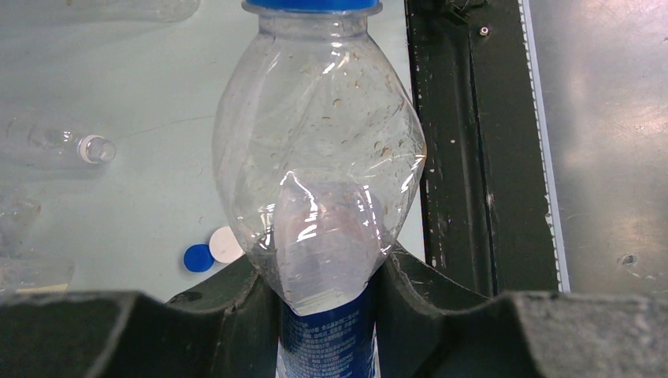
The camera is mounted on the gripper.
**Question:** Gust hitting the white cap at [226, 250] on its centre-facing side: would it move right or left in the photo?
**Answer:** left

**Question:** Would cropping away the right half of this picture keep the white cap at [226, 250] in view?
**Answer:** yes

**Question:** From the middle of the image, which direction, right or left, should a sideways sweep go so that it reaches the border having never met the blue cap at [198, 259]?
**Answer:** right

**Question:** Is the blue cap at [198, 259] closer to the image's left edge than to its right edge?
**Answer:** yes

